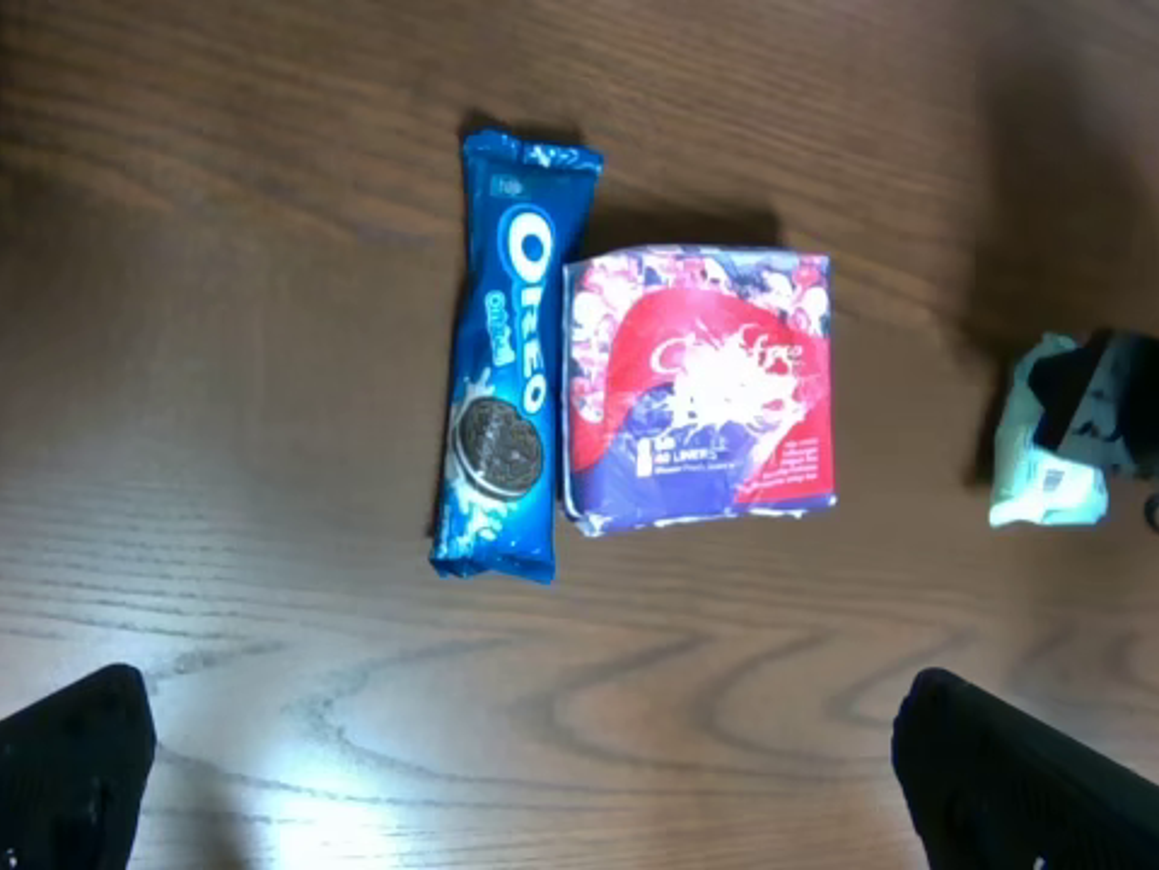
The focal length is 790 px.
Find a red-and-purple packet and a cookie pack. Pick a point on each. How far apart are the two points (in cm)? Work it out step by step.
Red-and-purple packet: at (699, 385), depth ≈ 33.7 cm
Cookie pack: at (510, 351), depth ≈ 33.7 cm
Gap across the image ≈ 8.2 cm
Depth gap = 33.7 − 33.7 = 0.0 cm
Straight-line distance = √(gap across the image² + depth gap²) = √(8.2² + 0.0²) = 8.2 cm
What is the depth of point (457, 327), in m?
0.361
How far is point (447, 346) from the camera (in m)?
0.361
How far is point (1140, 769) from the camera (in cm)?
56.0
